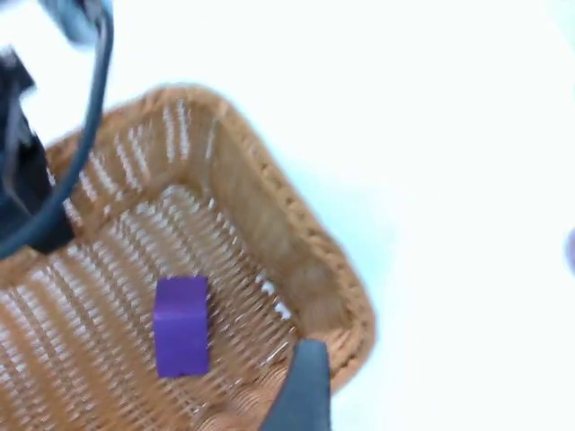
How far away does the basket at x=296, y=242 sit from the point where this was shot in m?
Looking through the camera, the basket at x=296, y=242 is about 0.369 m away.

How far away does the spot at x=334, y=207 sit from the point where this was shot in m?
Looking through the camera, the spot at x=334, y=207 is about 0.477 m away.

How far away does the spot at x=423, y=28 sit from the point where this was shot in m?
Looking through the camera, the spot at x=423, y=28 is about 0.540 m away.

